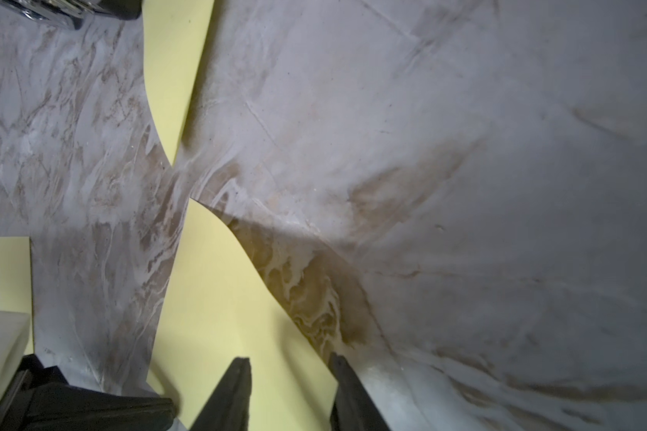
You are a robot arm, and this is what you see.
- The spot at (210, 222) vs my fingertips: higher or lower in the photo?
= higher
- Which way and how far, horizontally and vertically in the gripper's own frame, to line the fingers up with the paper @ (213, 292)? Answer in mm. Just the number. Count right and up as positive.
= (-50, -24)
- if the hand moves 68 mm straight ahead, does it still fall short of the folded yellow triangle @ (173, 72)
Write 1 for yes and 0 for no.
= 1
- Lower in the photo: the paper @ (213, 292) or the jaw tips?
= the jaw tips
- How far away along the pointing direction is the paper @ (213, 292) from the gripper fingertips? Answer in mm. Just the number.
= 67
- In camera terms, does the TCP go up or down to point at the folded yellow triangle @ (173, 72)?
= up
